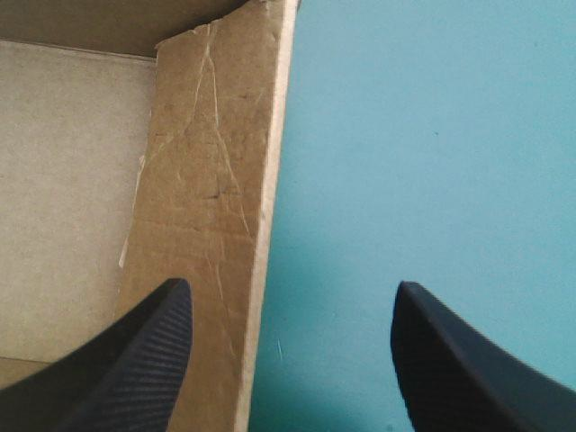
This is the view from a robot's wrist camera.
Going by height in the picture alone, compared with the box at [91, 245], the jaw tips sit lower.
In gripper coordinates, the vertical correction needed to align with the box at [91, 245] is 0.04 m down.
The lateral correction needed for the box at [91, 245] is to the left.
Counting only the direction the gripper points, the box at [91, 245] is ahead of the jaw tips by 0.12 m.
